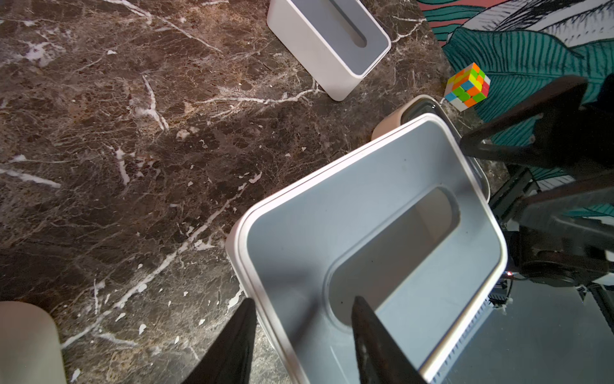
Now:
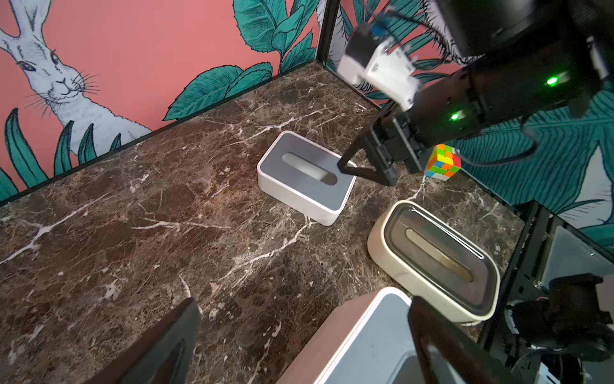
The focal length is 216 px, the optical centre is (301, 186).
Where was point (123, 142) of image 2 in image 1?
out of view
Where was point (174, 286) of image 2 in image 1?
[134, 85]
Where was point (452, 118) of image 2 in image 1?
moved
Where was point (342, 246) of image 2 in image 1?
[345, 127]
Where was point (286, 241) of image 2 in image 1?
[286, 96]
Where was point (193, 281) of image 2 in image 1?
[161, 90]
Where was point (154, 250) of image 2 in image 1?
[110, 31]
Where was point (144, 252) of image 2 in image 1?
[95, 28]
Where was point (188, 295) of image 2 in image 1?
[152, 102]
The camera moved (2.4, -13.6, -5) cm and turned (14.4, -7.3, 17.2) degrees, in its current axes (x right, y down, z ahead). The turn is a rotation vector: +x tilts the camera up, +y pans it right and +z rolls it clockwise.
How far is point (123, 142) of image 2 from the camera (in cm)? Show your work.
Match in image 1: out of view, so can't triangulate
Depth by eye ≈ 47.5 cm
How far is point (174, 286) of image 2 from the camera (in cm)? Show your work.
Match in image 1: (134, 85)
Lens distortion: small, but non-square pixels can throw off triangulation
Depth by eye ≈ 34.8 cm
